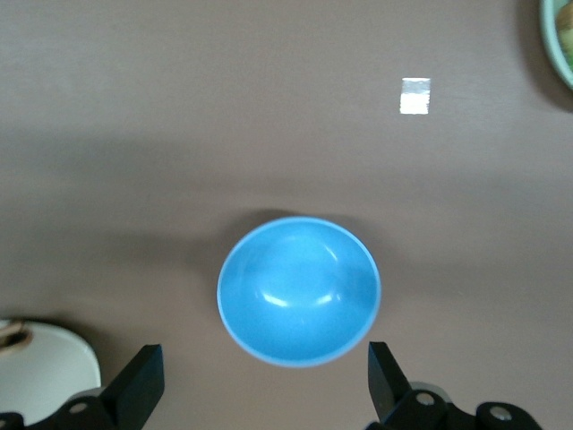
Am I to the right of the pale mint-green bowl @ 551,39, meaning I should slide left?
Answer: no
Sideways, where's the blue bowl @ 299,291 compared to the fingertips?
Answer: 2.0 cm right
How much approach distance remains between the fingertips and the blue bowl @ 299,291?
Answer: 17.2 cm
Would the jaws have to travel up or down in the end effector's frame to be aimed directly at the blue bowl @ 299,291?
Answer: down
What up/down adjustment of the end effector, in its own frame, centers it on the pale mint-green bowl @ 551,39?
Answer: 19.3 cm up
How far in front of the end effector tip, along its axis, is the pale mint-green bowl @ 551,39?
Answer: 12.4 cm
